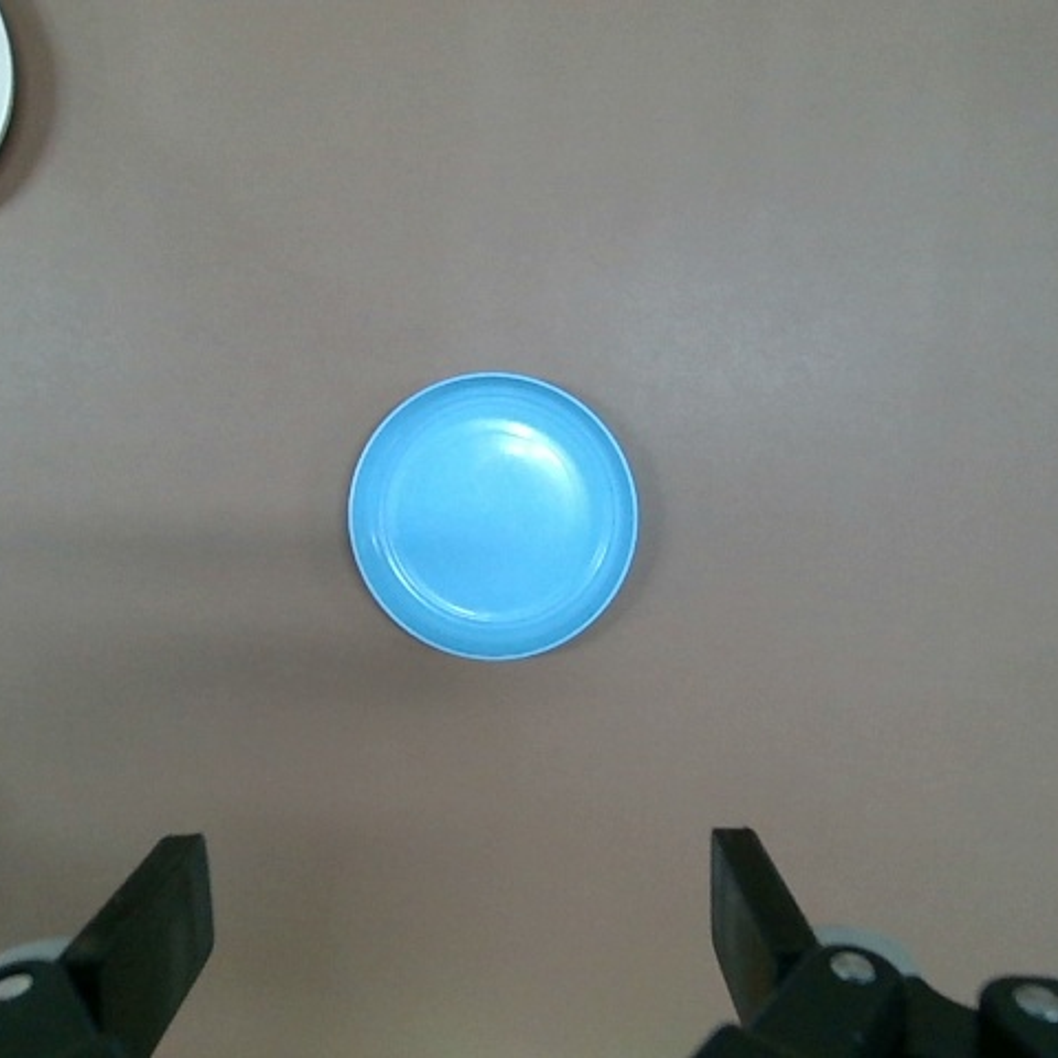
I'd like to know the width of the blue plate. (in inches)
=> 7.7 in
